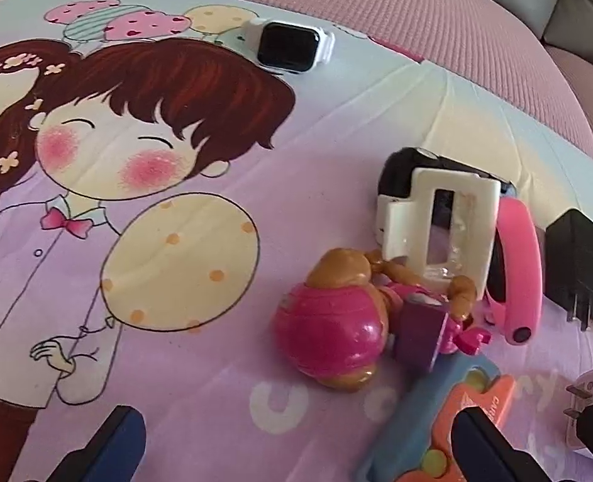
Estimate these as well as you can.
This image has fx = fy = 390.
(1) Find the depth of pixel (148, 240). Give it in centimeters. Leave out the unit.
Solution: 15.2
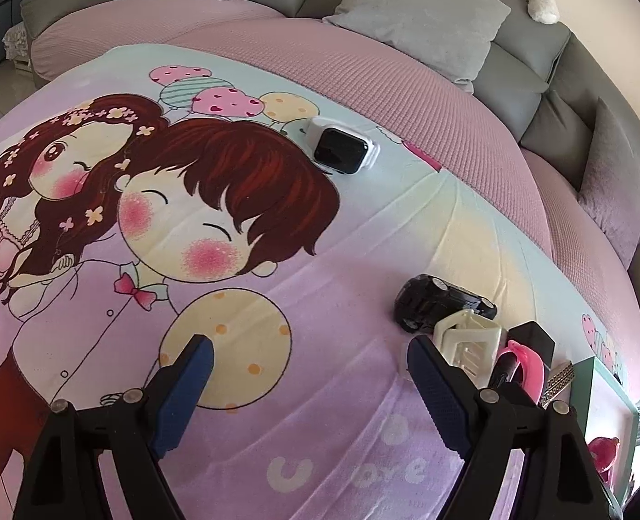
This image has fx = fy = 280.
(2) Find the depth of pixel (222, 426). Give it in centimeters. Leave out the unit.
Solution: 10.7
